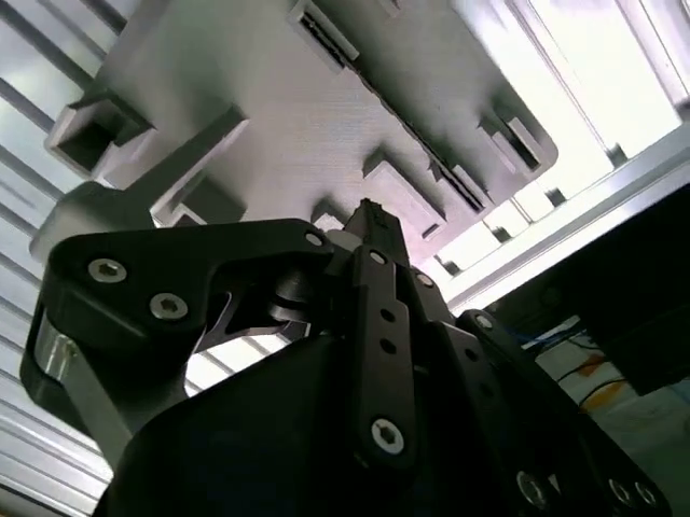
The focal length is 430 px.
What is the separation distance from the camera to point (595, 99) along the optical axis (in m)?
0.23

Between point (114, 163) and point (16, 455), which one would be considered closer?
point (114, 163)

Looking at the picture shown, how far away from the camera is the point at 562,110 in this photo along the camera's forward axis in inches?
9.29

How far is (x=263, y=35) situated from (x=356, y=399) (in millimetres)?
207

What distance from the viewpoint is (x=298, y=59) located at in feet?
0.73

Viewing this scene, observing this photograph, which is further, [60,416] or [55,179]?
[55,179]

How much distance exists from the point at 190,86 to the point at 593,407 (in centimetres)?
167.7

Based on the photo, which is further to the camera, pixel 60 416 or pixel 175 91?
pixel 175 91

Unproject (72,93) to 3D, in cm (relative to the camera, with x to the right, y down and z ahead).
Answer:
(-15.8, -9.4, 24.5)

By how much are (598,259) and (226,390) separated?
126.6cm

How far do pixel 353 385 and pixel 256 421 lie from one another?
0.056ft

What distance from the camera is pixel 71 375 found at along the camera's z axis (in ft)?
0.25

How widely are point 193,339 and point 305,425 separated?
2.5 cm

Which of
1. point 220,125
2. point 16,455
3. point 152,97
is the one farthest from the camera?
point 16,455

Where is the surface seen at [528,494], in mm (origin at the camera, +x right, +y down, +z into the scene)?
(29, 37, 66)

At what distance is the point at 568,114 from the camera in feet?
0.78

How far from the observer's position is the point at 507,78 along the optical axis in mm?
228

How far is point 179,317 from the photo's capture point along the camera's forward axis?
7.5 centimetres

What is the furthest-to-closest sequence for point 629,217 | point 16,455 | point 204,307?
point 16,455 > point 629,217 > point 204,307

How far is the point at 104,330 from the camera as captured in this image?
71mm

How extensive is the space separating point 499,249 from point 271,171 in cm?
15.8

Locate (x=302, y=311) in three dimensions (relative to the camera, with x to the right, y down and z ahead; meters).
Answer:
(-0.012, 0.016, 0.120)

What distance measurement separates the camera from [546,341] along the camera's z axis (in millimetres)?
1125
